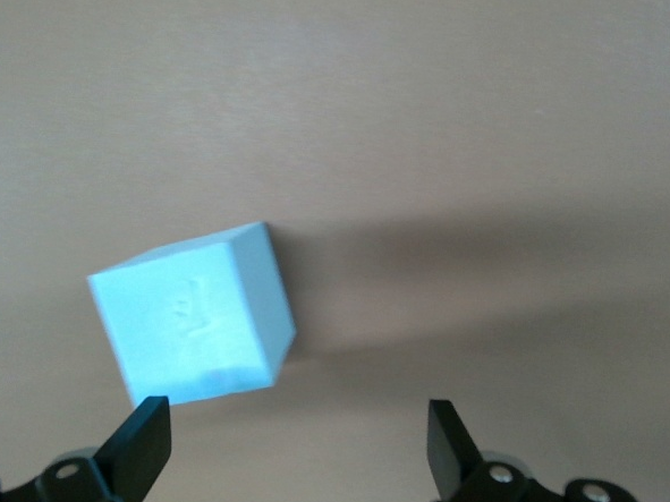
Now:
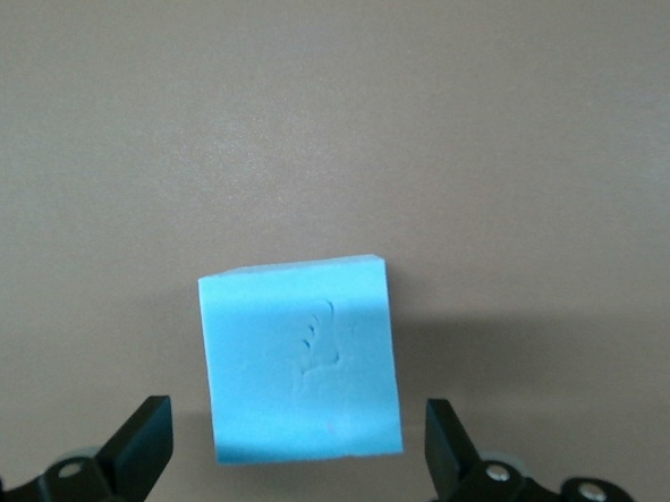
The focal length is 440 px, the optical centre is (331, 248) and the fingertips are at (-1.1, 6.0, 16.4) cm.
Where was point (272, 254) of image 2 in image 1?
[181, 231]
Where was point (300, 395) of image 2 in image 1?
[184, 353]
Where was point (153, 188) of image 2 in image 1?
[73, 191]
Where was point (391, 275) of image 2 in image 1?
[280, 235]
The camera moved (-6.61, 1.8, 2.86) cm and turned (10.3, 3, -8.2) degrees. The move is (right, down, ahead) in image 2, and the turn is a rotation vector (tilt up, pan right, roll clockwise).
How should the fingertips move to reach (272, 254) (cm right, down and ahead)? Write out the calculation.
In image 1: (181, 231)
Lens distortion: small
Corrected for the turn = (181, 231) rotated by (-10.3, -3, 8.2) degrees = (152, 287)
Disparity in x = 152 - 272 = -120 px
Pixels from centre = 152 - 331 = -179 px
Depth = (focal length * move right - pixels from centre * move ahead) / disparity = (440 * (-6.61) - (-179) * 2.86) / (-120) = (-2908.4 - (-511.94)) / (-120) = -2396.46 / (-120) = 20.0 cm
Right of the camera = (x - centre x) * depth / focal length = (272 - 331) * 20.0 / 440 = -2.7 cm
Down from the camera = (y - centre y) * depth / focal length = (254 - 248) * 20.0 / 440 = 0.3 cm
From the fingertips = (right, down, depth) - fingertips = (-2.7, 0.3, 20.0) - (-1.1, 6.0, 16.4) = (-1.6, -5.7, 3.6) cm
Between the fingers? no
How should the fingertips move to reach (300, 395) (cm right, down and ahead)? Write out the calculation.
In image 1: (184, 353)
Lens distortion: small
Corrected for the turn = (184, 353) rotated by (-10.3, -3, 8.2) degrees = (128, 418)
Disparity in x = 128 - 300 = -172 px
Pixels from centre = 128 - 331 = -203 px
Depth = (focal length * move right - pixels from centre * move ahead) / disparity = (440 * (-6.61) - (-203) * 2.86) / (-172) = (-2908.4 - (-580.58)) / (-172) = -2327.82 / (-172) = 13.5 cm
Right of the camera = (x - centre x) * depth / focal length = (300 - 331) * 13.5 / 440 = -1.0 cm
Down from the camera = (y - centre y) * depth / focal length = (395 - 248) * 13.5 / 440 = 4.5 cm
From the fingertips = (right, down, depth) - fingertips = (-1.0, 4.5, 13.5) - (-1.1, 6.0, 16.4) = (0.1, -1.5, -2.9) cm
Between the fingers? maybe
